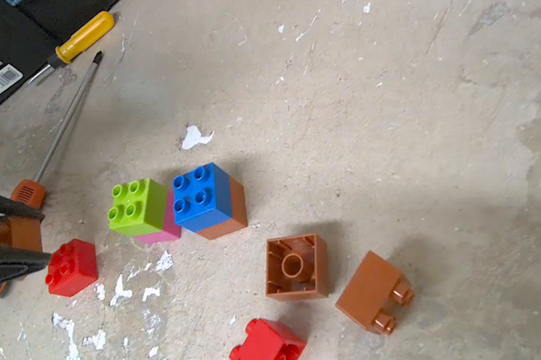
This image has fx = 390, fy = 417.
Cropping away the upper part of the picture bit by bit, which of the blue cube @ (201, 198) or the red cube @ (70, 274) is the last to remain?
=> The red cube.
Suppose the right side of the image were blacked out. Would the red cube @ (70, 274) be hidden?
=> No.
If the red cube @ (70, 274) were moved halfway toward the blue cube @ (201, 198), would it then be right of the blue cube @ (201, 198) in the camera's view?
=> No.
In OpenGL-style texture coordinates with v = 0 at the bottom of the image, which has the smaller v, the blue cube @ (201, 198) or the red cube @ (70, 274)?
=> The red cube.
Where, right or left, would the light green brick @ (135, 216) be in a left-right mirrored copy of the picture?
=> Right.
